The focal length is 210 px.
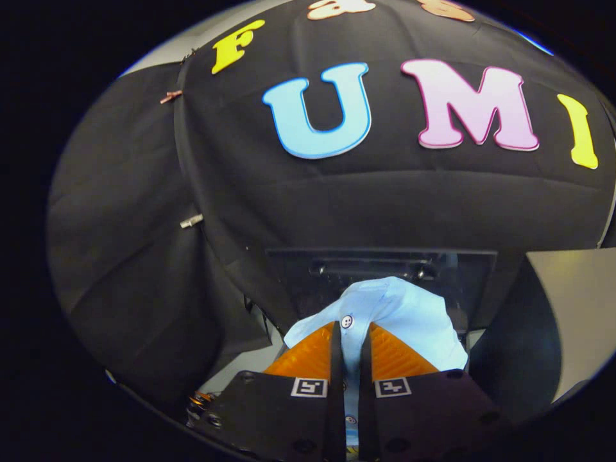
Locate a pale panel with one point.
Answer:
(591, 308)

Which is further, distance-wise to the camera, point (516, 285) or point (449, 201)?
point (449, 201)

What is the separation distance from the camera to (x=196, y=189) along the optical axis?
0.825 m

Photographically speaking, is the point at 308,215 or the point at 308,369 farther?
the point at 308,215

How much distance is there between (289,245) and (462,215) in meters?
0.584

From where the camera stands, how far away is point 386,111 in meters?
0.425

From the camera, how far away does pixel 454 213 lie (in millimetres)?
455

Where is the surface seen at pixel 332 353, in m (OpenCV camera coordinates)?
(0.009, 0.072, 0.091)

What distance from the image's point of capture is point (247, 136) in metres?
0.629

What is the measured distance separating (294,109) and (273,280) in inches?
32.05

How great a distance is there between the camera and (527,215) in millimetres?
338

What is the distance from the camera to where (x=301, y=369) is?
0.256 ft

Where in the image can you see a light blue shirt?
(400, 314)

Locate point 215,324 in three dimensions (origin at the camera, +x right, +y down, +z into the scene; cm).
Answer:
(-55.0, 56.9, 98.4)

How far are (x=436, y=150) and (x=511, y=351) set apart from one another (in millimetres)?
508

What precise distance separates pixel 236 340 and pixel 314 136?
4.314 ft

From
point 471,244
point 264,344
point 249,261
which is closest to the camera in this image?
point 471,244

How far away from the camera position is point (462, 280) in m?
0.217

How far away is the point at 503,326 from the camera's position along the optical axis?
163 millimetres
